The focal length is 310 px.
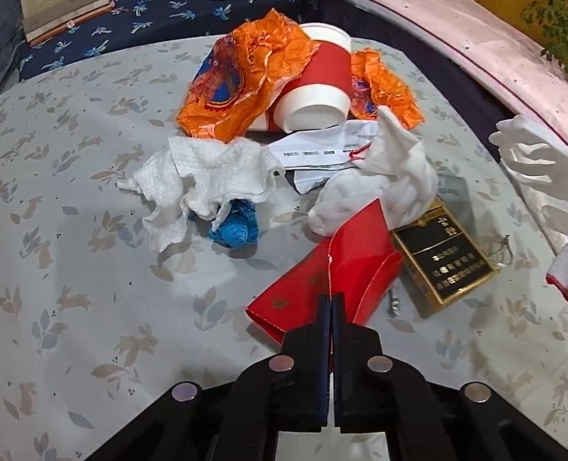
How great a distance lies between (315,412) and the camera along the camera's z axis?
0.07m

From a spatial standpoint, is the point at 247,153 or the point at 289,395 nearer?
the point at 289,395

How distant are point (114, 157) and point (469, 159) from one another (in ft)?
1.14

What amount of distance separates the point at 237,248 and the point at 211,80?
0.14m

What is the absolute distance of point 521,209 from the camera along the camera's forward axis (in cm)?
25.2

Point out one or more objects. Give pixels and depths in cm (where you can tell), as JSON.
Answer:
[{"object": "receipt", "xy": [320, 147], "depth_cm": 23.6}, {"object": "crumpled tissue", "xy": [198, 175], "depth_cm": 19.4}, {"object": "black-and-gold pack", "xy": [448, 262], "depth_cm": 18.8}, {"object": "floral table", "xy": [50, 246]}, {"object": "red cardboard box", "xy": [341, 262], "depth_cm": 13.7}, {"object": "red-and-white paper cup", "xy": [320, 93], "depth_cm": 20.2}]

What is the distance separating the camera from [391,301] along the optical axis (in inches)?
7.79

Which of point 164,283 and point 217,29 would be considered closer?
point 164,283

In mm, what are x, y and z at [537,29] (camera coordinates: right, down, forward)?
(813, -682, 621)

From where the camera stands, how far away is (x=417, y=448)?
4.7 centimetres

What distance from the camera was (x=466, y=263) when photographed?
18.5cm

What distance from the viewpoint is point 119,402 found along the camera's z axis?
0.485 ft

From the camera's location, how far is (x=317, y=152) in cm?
23.4

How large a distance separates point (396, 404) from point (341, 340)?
3.2 cm

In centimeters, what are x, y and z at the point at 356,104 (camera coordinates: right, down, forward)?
(7.1, -12.9, 29.4)

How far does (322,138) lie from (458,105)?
52.2cm

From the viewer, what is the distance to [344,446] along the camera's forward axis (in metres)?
0.15

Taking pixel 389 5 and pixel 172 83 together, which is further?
pixel 389 5
